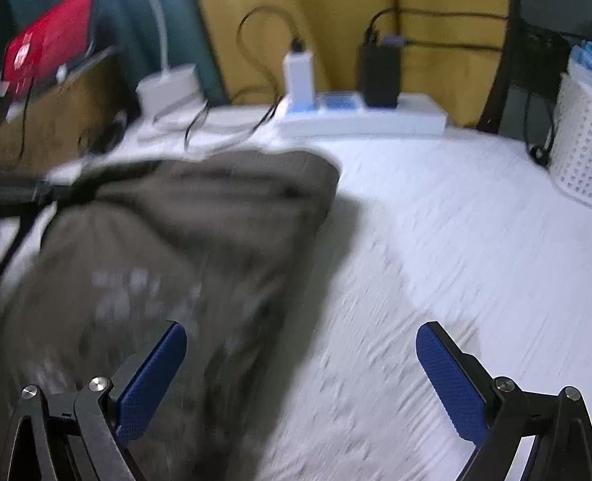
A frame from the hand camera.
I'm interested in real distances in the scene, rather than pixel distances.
Operator: If I drew a straight line from point <471, 192> to point <209, 46>, how long would it be?
Robot: 35.9 cm
Operator: Which object, point <192, 89> or point <135, 346>, has more distance to the camera?
Robot: point <192, 89>
Operator: What is the depth value of point <471, 192>?
Robot: 20.3 cm
Operator: Please tell me the depth of point <211, 282> as seen from the camera.
Robot: 14.6 cm
Operator: distance point <192, 89> and point <440, 47>
Robot: 31.9 cm
